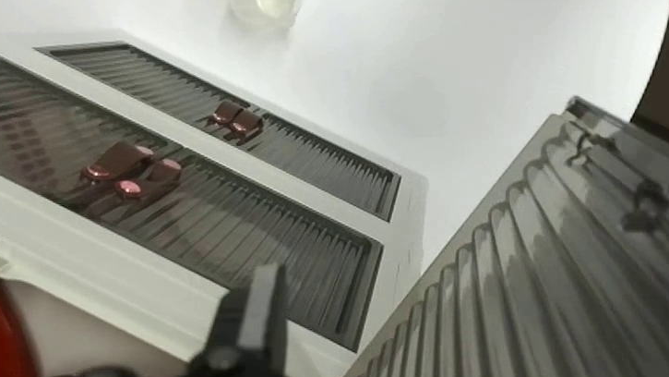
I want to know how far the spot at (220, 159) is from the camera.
24.4 inches
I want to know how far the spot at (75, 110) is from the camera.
23.4 inches
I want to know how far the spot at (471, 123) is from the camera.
35.2 inches
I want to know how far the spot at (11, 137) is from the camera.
19.1 inches
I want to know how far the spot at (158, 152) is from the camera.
22.6 inches
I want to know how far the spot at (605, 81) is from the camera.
33.7 inches
